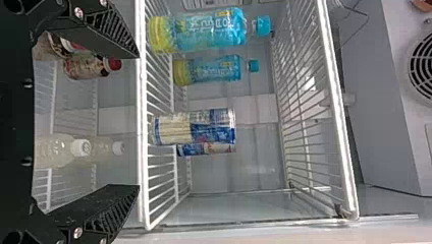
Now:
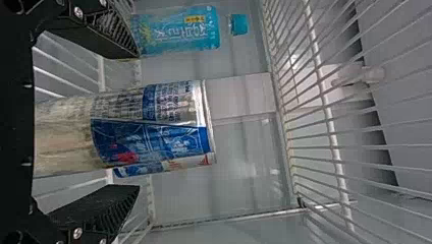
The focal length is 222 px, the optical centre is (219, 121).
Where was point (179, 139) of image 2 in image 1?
[223, 132]
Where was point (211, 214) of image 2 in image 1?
[228, 188]
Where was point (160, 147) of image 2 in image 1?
[215, 136]
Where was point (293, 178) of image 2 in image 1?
[288, 169]
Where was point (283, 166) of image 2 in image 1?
[282, 160]
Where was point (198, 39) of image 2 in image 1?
[227, 75]
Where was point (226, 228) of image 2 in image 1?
[239, 196]
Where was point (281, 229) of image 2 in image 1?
[274, 197]
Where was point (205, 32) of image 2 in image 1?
[232, 71]
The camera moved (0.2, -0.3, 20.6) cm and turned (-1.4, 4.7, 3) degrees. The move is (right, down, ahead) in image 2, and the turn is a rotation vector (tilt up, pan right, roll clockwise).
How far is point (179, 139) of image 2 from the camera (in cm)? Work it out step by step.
Same point in image 1: (223, 132)
Lens distortion: small
Corrected for the turn = (223, 132) rotated by (1.4, -4.7, -3) degrees = (205, 127)
Disparity in x = 205 − 179 = 26 px
Pixels from centre = 205 − 219 = -14 px
Depth = (focal length × move right − pixels from centre × move ahead) / disparity = (222 × 0.2 − (-14) × 20.6) / 26 = (44.4 − (-288.4)) / 26 = 332.8 / 26 = 12.8 cm
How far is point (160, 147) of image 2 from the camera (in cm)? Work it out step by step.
Same point in image 1: (215, 136)
Lens distortion: small
Corrected for the turn = (215, 136) rotated by (1.4, -4.7, -3) degrees = (197, 131)
Disparity in x = 197 − 160 = 37 px
Pixels from centre = 197 − 219 = -22 px
Depth = (focal length × move right − pixels from centre × move ahead) / disparity = (222 × 0.2 − (-22) × 20.6) / 37 = (44.4 − (-453.2)) / 37 = 497.6 / 37 = 13.4 cm
